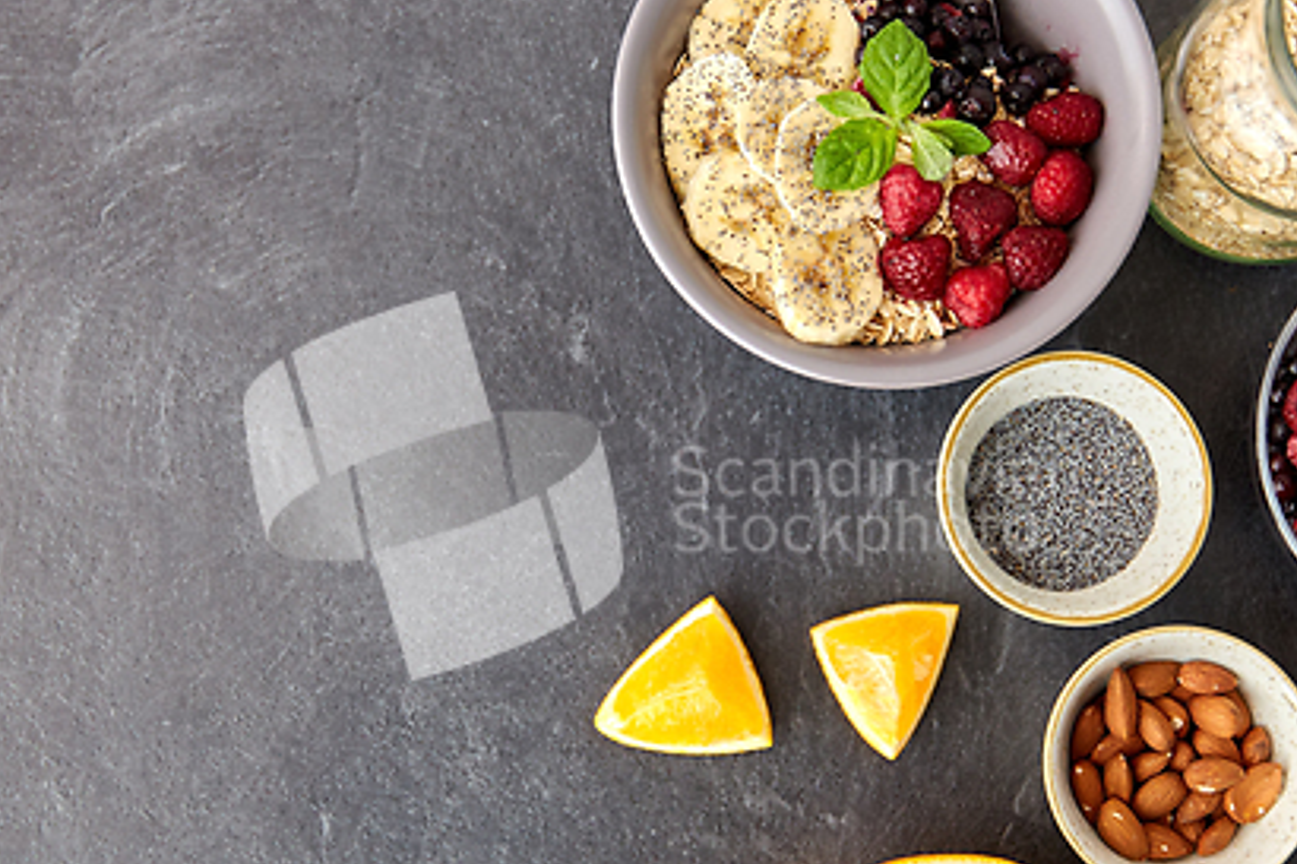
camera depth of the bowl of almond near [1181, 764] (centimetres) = 33.0
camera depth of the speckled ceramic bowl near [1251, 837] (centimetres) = 32.7
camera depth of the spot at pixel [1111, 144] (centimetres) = 29.9
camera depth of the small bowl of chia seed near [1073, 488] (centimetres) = 33.7
